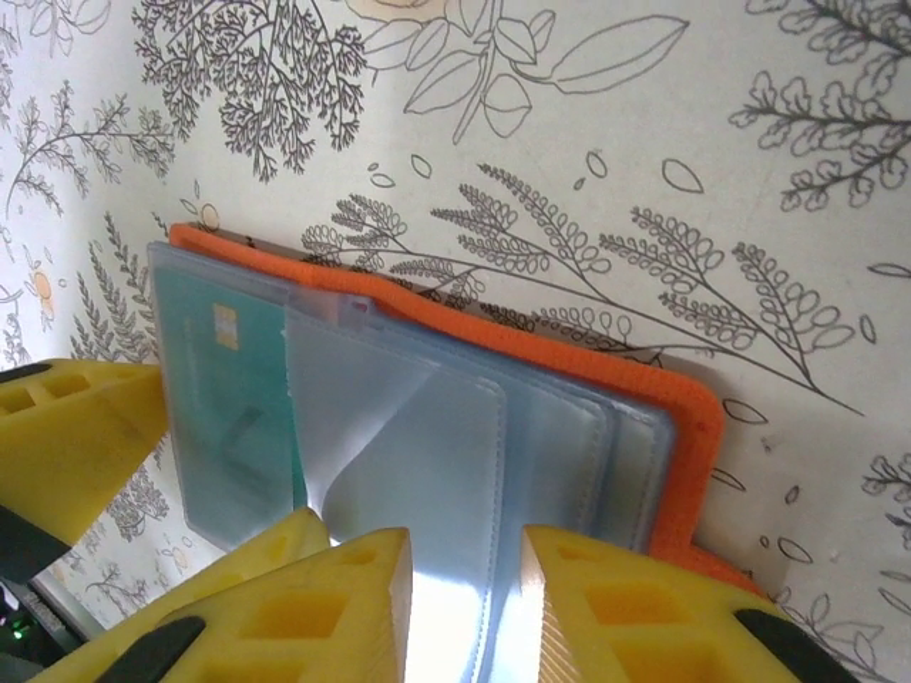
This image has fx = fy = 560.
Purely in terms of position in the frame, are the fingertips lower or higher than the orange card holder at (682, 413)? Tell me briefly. The fingertips are lower in the frame.
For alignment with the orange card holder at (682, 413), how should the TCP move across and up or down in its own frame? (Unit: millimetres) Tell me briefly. It's 34 mm right and 24 mm up.
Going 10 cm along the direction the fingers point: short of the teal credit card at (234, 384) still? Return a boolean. False
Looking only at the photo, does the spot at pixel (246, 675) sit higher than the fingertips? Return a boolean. False.
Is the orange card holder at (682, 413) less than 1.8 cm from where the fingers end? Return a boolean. False
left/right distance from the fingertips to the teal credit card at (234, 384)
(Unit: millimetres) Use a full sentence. The side-to-side move that centers the gripper on the teal credit card at (234, 384) is 58 mm left.
